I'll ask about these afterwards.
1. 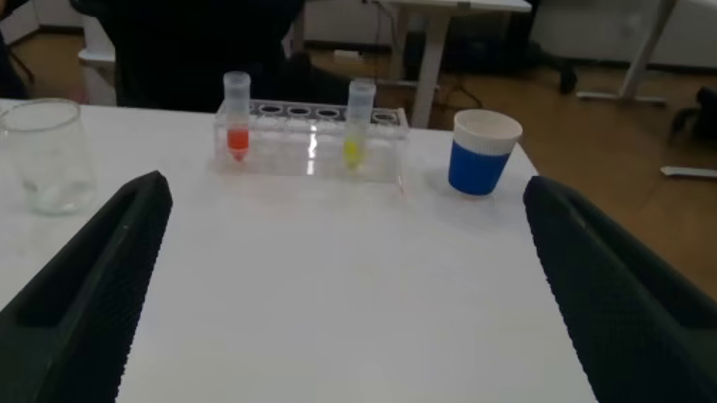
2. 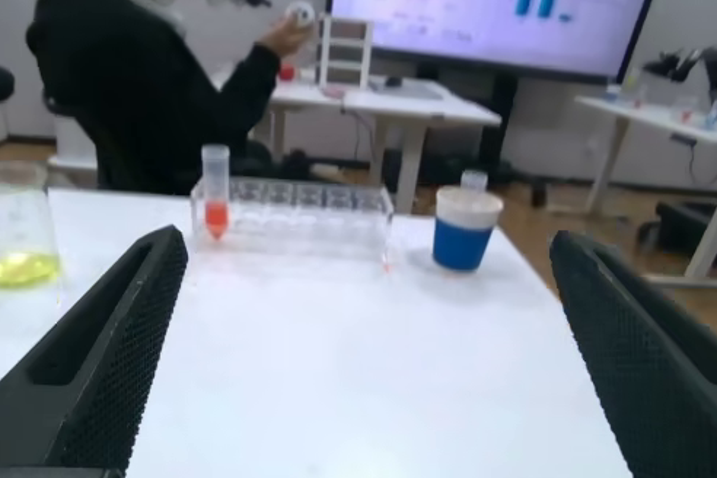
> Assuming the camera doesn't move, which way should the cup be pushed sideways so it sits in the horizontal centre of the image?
Left.
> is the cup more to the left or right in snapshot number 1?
Right.
